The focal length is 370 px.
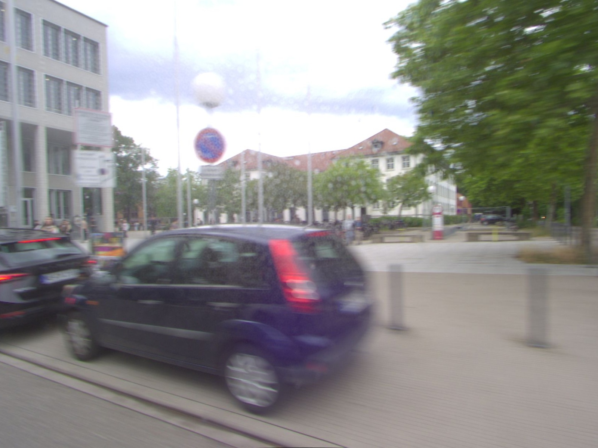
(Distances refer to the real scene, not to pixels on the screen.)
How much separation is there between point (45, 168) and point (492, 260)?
32648 mm

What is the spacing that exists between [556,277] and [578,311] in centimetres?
309

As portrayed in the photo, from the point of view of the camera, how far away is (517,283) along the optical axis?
25.1 ft

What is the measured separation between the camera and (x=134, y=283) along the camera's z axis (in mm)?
3642

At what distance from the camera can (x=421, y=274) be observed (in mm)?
9347

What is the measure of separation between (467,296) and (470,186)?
104 ft

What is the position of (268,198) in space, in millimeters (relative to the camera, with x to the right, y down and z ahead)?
(-2445, -1986, 29105)

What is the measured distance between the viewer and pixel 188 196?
35418 millimetres

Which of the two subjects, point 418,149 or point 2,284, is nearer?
point 2,284

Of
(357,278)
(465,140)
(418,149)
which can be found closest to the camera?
(357,278)

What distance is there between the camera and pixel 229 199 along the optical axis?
3708cm

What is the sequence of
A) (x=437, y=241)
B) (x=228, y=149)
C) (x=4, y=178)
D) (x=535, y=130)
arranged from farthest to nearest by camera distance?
(x=437, y=241)
(x=4, y=178)
(x=535, y=130)
(x=228, y=149)

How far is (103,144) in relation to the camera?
8.04 metres

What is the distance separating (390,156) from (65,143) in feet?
144

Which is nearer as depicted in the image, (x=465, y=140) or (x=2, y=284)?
(x=2, y=284)

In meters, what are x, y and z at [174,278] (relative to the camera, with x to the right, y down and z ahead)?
(-1.14, 0.48, 3.36)

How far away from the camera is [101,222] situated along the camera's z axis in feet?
114

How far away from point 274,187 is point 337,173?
6.43m

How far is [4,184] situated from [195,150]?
45.3 ft

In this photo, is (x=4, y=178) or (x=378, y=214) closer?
(x=4, y=178)

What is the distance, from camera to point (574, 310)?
17.8ft

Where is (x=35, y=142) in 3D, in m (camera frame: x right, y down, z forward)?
(-24.27, -7.24, 34.10)

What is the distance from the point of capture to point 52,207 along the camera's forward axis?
3555 cm
